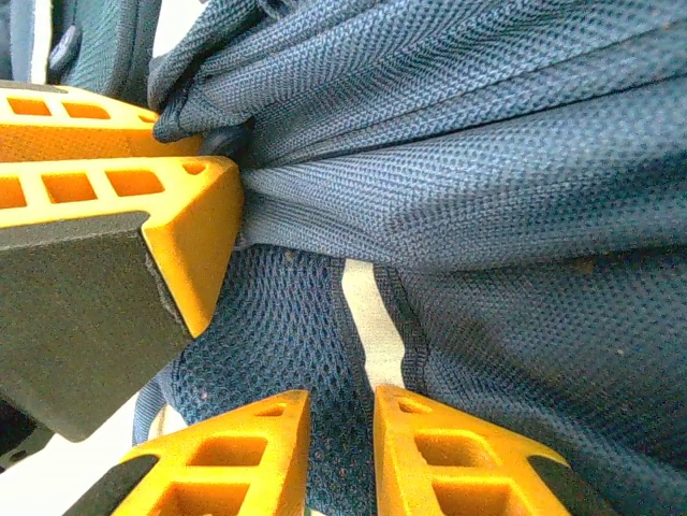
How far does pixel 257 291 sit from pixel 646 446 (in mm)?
87

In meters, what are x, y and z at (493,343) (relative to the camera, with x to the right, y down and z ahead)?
(0.026, 0.015, 0.074)

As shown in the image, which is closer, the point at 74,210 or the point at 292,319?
the point at 74,210

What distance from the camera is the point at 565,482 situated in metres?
0.058

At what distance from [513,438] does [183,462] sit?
0.173ft

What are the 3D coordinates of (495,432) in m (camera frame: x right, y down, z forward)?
(0.026, 0.030, 0.071)

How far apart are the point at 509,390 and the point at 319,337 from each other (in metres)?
0.045

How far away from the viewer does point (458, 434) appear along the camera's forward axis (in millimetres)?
72

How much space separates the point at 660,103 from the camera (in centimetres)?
4.7

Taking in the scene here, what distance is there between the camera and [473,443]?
7.1cm

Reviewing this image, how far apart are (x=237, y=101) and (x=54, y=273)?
1.84 inches

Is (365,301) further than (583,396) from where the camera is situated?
Yes

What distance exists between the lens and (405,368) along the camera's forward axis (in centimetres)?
9.0

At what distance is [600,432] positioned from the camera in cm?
6.5

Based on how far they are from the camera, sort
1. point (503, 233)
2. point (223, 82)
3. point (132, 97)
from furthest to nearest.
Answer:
point (132, 97) → point (223, 82) → point (503, 233)

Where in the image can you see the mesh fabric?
(290, 323)

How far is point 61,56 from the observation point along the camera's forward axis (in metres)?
0.167

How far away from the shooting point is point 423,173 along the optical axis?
0.064m
